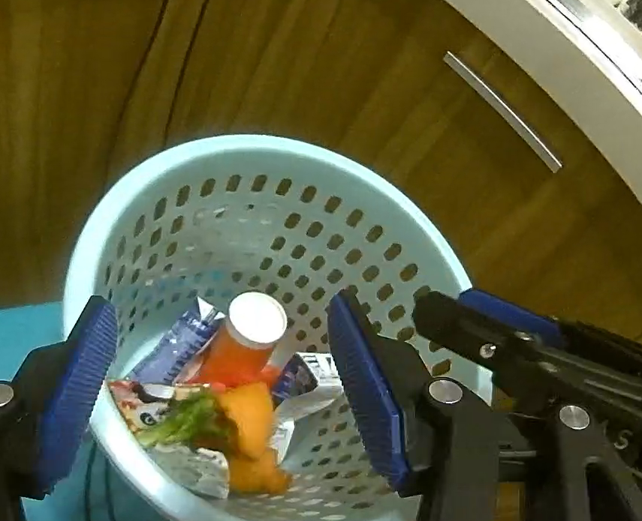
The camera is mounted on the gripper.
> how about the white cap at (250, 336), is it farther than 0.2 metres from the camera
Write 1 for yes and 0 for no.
1
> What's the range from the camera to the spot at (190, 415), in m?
around 0.339 metres
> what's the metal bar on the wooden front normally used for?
pulling it open
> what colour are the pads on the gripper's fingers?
the pads are dark blue.
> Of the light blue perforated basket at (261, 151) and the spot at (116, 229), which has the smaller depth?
the spot at (116, 229)
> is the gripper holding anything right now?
no, its fingers are open with nothing gripped between them.
